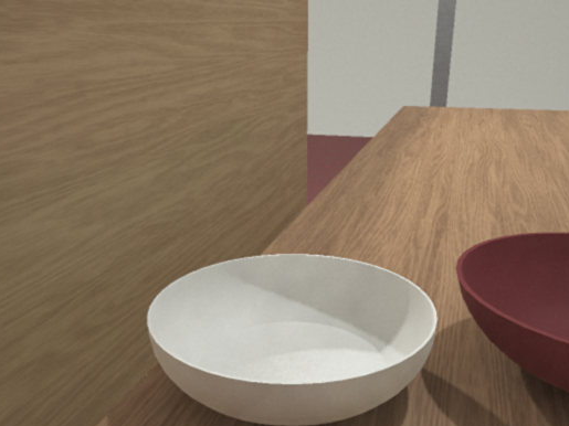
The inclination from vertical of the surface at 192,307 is 27 deg.
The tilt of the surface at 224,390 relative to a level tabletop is 84 deg.
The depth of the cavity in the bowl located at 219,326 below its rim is 3.8 cm.
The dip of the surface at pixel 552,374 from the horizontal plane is 51 deg.
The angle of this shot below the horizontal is 17 deg.
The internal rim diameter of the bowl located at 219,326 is 15.0 cm.
